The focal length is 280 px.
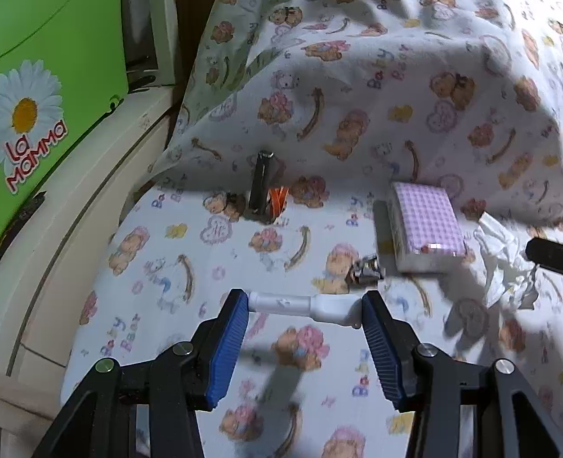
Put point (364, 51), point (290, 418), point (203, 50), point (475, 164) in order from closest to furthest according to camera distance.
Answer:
1. point (290, 418)
2. point (364, 51)
3. point (475, 164)
4. point (203, 50)

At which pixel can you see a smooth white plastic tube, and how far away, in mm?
(304, 307), 124 mm

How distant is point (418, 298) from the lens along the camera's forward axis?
17.6cm

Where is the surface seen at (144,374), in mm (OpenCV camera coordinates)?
(-41, 43, 66)

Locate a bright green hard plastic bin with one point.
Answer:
[34, 82]

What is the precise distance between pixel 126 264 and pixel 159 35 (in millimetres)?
331

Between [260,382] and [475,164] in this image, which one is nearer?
[260,382]

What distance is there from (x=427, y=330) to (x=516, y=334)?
8.7cm

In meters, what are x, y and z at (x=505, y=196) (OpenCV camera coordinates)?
(0.222, -0.032, 0.208)

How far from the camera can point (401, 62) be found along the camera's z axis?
0.15 m

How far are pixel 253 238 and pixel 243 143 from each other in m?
0.07

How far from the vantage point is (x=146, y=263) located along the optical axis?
194 mm

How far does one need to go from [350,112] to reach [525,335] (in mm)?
228

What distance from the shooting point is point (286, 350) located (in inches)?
6.17

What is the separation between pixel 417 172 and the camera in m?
0.21

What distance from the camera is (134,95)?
35.3 cm

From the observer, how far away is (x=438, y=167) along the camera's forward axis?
20.3cm

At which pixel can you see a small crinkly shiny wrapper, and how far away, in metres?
(365, 273), 0.177 metres

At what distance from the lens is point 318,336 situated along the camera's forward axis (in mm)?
162

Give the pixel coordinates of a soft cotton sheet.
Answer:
(349, 104)

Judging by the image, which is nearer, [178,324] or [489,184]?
[178,324]
